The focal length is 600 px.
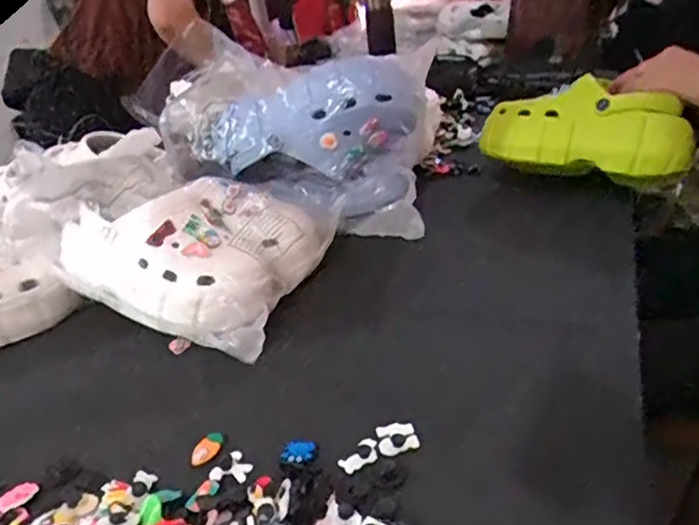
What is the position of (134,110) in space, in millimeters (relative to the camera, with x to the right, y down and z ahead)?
(-471, -334, 1333)

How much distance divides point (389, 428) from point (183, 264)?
0.867 feet

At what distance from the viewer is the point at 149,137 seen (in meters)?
1.00

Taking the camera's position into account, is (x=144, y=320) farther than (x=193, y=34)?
No

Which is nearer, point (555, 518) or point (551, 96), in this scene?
point (551, 96)

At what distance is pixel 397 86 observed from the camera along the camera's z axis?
29.38 inches

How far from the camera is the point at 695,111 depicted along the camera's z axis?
713 millimetres

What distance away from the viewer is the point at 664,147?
0.68m

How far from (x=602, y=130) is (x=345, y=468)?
494 mm

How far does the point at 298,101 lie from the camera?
0.74m

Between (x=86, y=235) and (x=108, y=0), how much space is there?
0.98 meters

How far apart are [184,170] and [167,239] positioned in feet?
0.79

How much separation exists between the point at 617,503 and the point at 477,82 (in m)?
0.92

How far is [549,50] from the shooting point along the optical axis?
2278mm

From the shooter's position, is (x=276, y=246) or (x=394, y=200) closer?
(x=276, y=246)

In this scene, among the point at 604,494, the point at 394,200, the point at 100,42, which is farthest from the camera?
the point at 100,42

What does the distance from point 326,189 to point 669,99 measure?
41.9 cm

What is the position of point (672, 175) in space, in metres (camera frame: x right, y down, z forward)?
(0.376, -0.101, 0.702)

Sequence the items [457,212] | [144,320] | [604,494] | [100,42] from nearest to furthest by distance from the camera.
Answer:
[144,320] → [457,212] → [604,494] → [100,42]

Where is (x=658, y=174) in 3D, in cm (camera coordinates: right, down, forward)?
(36.4, -10.3, 70.9)

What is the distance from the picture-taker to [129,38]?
1.42 metres

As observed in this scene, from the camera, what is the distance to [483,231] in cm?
102.6

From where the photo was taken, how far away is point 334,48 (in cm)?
212.7
